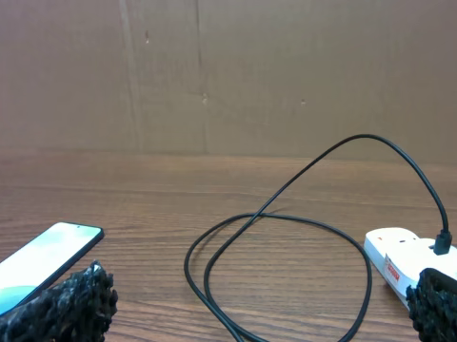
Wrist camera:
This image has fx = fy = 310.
The phone within 500 millimetres of the fingers' ends? True or false?
Answer: True
